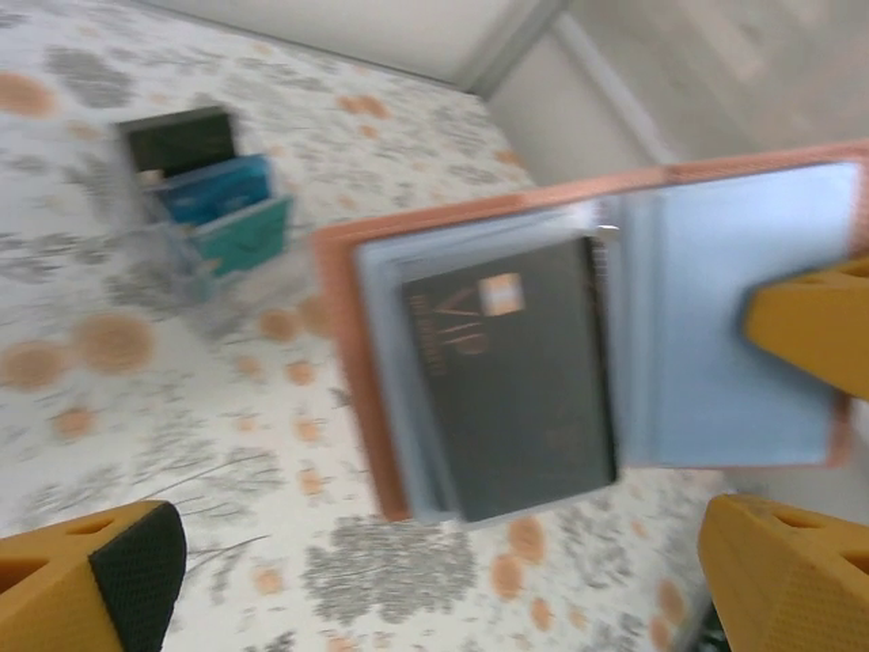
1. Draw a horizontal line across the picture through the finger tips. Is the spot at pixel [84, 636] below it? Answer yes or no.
yes
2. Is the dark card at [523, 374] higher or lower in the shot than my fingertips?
higher
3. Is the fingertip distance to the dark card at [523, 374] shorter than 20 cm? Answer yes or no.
yes
